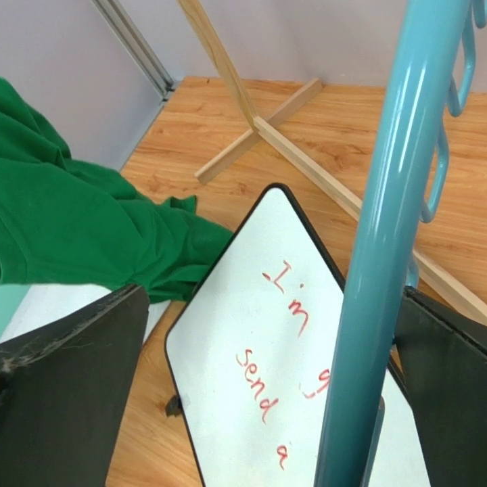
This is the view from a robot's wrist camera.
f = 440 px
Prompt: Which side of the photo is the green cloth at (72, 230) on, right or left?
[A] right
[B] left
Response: B

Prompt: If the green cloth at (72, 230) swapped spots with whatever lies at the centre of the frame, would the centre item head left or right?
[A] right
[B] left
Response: B

